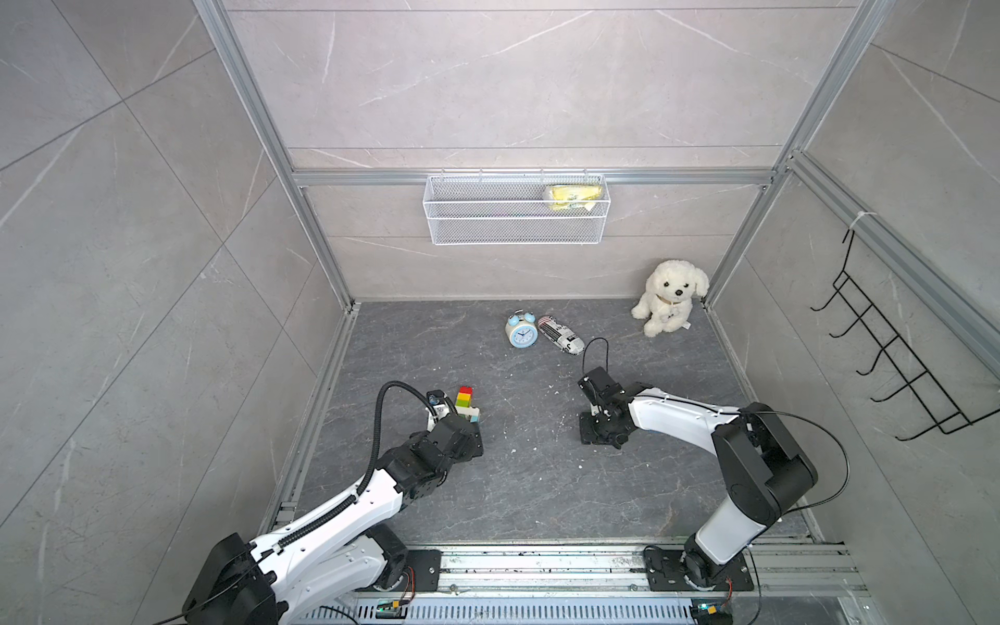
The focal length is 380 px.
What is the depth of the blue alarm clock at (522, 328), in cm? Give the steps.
Endpoints: (522, 308), (522, 348)
True size ≈ 11.7 cm
Apparent size = 348 − 308 = 40 px
Depth = focal length × true size ÷ apparent size = 380 × 11.7 ÷ 40 = 111.2 cm
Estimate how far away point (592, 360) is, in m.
1.084
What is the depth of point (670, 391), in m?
1.019
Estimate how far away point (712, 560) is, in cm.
63.0
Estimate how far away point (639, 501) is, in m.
0.841
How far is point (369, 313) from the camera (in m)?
1.203
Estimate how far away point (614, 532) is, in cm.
80.1
